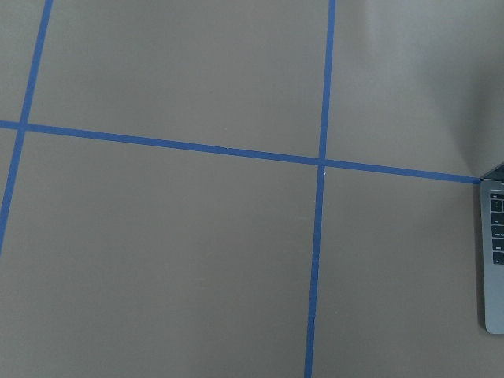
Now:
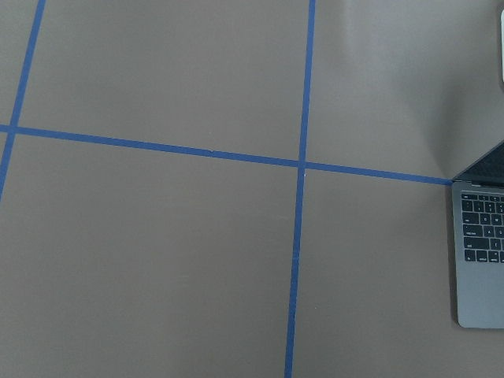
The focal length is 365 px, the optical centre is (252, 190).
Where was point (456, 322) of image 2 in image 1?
[483, 328]
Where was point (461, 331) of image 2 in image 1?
[489, 338]
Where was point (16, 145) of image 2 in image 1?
[26, 142]
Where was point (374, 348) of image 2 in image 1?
[397, 354]
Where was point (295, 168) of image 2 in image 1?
[315, 167]
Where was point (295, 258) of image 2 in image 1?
[315, 261]
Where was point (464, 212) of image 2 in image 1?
[492, 212]
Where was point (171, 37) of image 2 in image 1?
[185, 29]
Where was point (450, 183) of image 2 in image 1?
[478, 182]
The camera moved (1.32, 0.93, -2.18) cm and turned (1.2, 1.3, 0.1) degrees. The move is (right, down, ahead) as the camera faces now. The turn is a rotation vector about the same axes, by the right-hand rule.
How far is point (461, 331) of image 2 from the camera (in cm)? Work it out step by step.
Match in image 1: (489, 338)
Lens distortion: small
Corrected for the turn = (489, 338) rotated by (-1.2, -1.3, -0.1) degrees = (480, 344)
Shift in x = 480 - 461 = 19 px
Pixels from centre = 480 - 252 = 228 px
Depth = (focal length * move right - pixels from centre * move ahead) / shift = (365 * 1.32 - 228 * (-2.18)) / 19 = (481.8 - (-497.04)) / 19 = 978.84 / 19 = 51.5 cm
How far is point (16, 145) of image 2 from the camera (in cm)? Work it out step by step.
Match in image 1: (26, 142)
Lens distortion: small
Corrected for the turn = (26, 142) rotated by (-1.2, -1.3, -0.1) degrees = (15, 150)
Shift in y = 150 - 145 = 5 px, too small to triangulate
Depth by eye: about 49.3 cm
